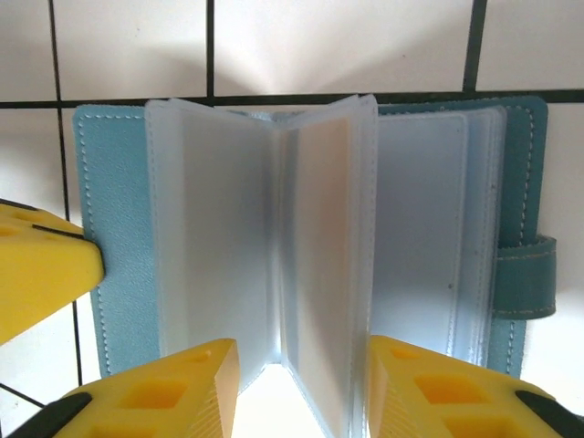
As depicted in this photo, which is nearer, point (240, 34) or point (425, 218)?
point (425, 218)

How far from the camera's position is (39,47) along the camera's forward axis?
19.2 centimetres

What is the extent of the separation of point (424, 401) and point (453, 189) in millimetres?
66

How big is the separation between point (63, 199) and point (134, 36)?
0.100 meters

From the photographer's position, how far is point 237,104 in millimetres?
148

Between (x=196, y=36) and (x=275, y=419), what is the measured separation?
6.79 inches

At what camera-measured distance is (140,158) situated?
4.70 inches

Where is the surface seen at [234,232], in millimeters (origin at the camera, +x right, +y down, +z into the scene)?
(-19, 3, 124)

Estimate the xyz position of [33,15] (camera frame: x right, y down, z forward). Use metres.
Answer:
(-0.137, -0.110, 0.190)

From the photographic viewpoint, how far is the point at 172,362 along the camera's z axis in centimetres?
7.5

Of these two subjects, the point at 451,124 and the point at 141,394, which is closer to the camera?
the point at 141,394

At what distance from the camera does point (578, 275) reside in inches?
4.29

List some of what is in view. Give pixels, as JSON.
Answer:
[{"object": "clear sleeves", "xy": [227, 227]}]

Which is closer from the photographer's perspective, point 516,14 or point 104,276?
point 516,14

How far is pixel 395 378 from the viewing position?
6.8 cm

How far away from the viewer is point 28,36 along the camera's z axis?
194mm

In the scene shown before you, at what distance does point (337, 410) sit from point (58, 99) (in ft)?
0.671

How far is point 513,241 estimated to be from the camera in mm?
108
